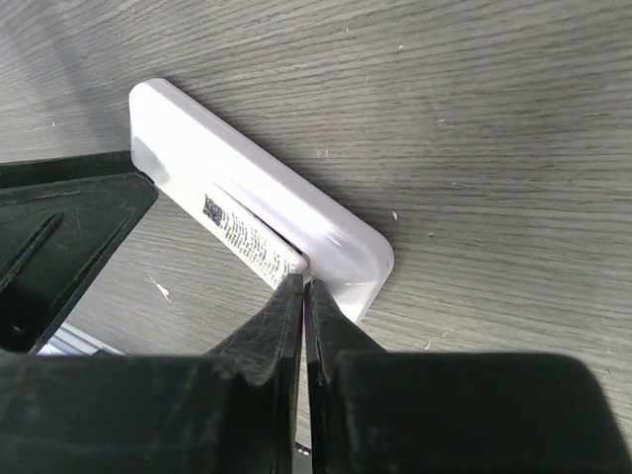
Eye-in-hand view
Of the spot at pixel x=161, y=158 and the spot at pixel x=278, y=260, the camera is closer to the spot at pixel x=278, y=260.
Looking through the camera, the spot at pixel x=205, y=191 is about 6.6 in away.
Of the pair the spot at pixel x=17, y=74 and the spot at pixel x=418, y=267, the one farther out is the spot at pixel x=17, y=74.
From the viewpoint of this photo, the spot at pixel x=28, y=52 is 9.7 in away.
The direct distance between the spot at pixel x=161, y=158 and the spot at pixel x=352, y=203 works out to 3.4 in.
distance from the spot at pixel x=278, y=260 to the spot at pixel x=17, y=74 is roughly 9.3 in
